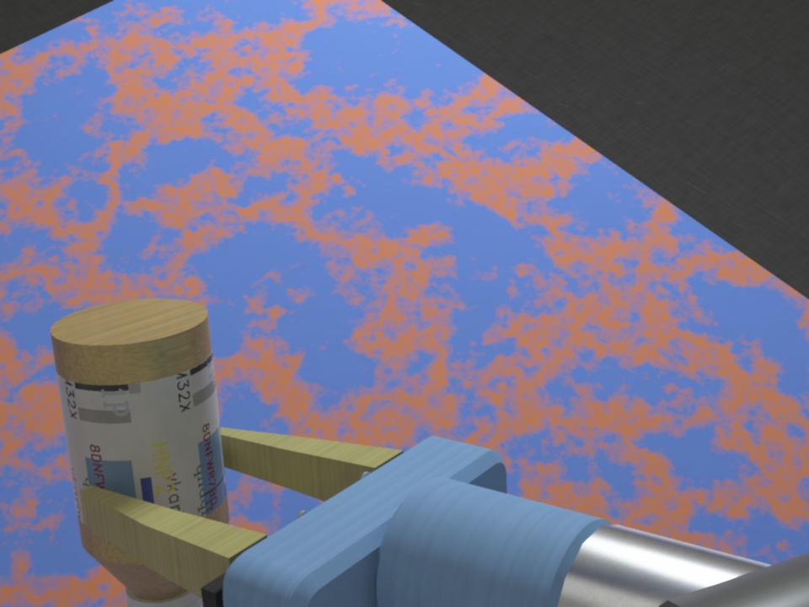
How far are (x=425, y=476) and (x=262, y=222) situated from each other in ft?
1.33

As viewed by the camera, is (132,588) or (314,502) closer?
(132,588)

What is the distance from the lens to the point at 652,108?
1.90 meters

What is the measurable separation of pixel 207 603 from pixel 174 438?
0.09 m

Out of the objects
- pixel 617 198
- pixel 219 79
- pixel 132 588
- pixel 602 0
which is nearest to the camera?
pixel 132 588

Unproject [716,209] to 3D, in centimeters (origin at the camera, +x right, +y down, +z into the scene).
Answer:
(48.5, -14.6, 175.5)

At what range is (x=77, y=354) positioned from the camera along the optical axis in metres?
0.40

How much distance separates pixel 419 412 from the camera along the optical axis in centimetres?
67.2

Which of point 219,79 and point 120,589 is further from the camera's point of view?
point 219,79

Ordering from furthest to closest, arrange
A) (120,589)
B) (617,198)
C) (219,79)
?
1. (219,79)
2. (617,198)
3. (120,589)

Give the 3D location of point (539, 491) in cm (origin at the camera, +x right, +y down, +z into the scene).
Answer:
(7.7, 10.6, 64.2)

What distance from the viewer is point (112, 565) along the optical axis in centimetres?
42.8

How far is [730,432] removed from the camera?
66.9cm

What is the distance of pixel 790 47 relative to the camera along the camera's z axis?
6.589 feet

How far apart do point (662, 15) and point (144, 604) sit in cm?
182.6

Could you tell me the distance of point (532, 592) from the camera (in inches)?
12.51

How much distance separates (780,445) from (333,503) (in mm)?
382

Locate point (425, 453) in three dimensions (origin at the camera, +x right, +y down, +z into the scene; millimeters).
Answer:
(7, 54, 407)

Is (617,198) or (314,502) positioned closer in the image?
(314,502)

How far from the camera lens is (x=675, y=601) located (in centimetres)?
29.0

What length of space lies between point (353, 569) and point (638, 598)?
8.7 centimetres

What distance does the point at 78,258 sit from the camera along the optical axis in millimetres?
740
